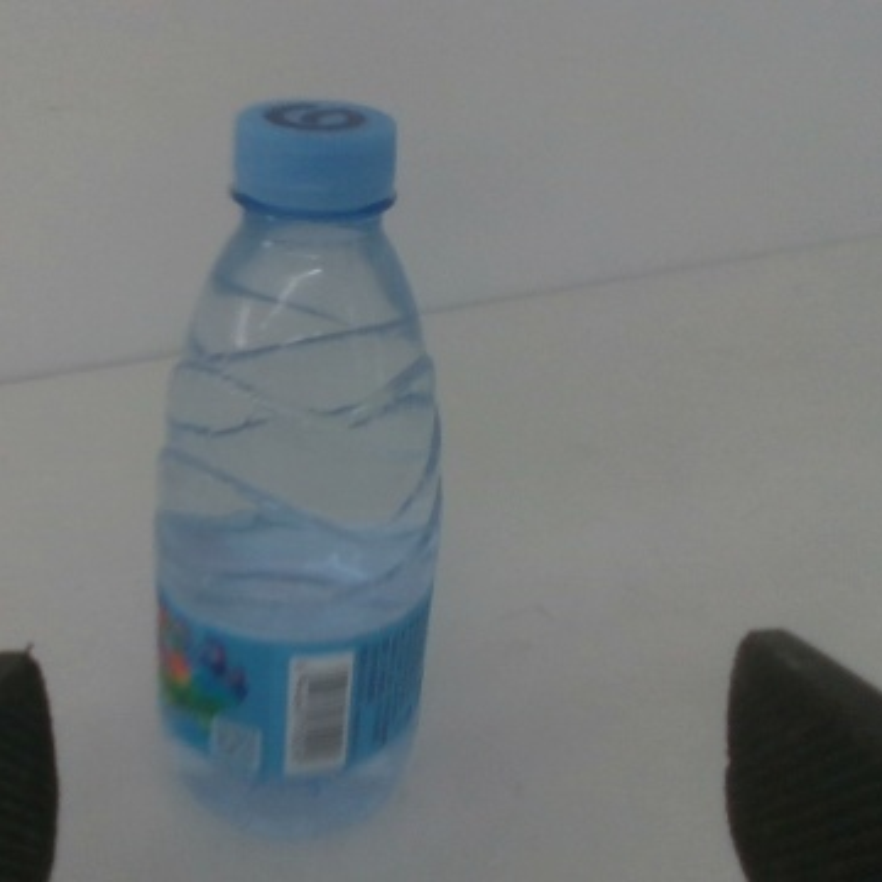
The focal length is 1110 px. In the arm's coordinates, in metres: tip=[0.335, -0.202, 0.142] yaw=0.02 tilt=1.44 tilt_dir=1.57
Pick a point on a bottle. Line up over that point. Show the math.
Bottle: pixel (302, 635)
Where the gripper would land: below the image
Offset right in the image ≈ -0.008 m
Offset up in the image ≈ 0.100 m
Image right, in the arm's axes = (cos(yaw), sin(yaw)) = (cos(0.02), sin(0.02)) = (1.000, 0.020)
Image up, in the arm's axes = (-sin(yaw), cos(yaw)) = (-0.020, 1.000)
Move = offset right × image right + offset up × image up = -0.008 × (1.000, 0.020) + 0.100 × (-0.020, 1.000) = (-0.010, 0.100) m
Goal = tip + move = (0.335, -0.202) + (-0.010, 0.100) = (0.325, -0.102) m
Length of the move = √((-0.010)² + 0.100²) = 0.100 m
Already lined up (within 0.02 m)? 0.100 ≥ 0.02, so no
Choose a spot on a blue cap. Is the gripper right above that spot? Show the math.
Blue cap: pixel (312, 145)
Where the gripper would land: below the image
Offset right in the image ≈ -0.013 m
Offset up in the image ≈ 0.112 m
Image right, in the arm's axes = (cos(yaw), sin(yaw)) = (cos(0.02), sin(0.02)) = (1.000, 0.020)
Image up, in the arm's axes = (-sin(yaw), cos(yaw)) = (-0.020, 1.000)
Move = offset right × image right + offset up × image up = -0.013 × (1.000, 0.020) + 0.112 × (-0.020, 1.000) = (-0.015, 0.112) m
Goal = tip + move = (0.335, -0.202) + (-0.015, 0.112) = (0.320, -0.090) m
Length of the move = √((-0.015)² + 0.112²) = 0.113 m
Lined up (within 0.02 m)? 0.113 ≥ 0.02, so no
